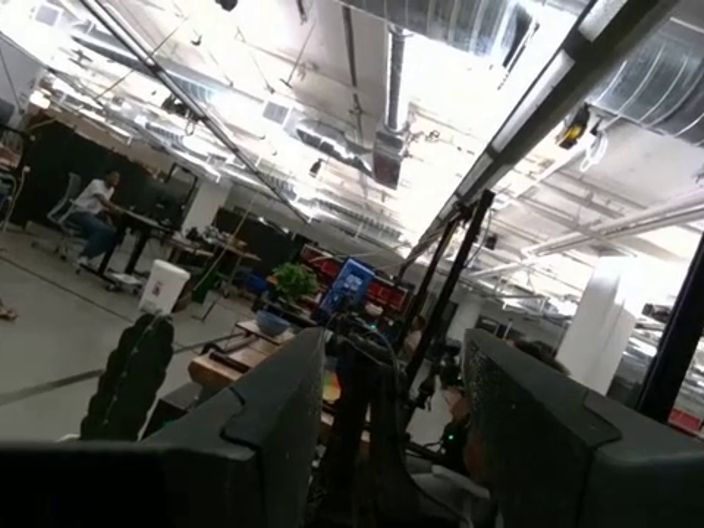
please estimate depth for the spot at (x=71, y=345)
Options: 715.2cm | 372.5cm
372.5cm
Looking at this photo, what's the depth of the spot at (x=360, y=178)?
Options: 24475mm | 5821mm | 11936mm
5821mm
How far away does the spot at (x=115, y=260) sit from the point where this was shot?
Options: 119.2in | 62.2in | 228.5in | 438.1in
228.5in
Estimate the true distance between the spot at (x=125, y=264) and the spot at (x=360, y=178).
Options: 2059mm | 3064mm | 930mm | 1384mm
3064mm
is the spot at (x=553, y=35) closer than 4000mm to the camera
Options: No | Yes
Yes
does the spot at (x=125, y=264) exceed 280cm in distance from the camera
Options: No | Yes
Yes
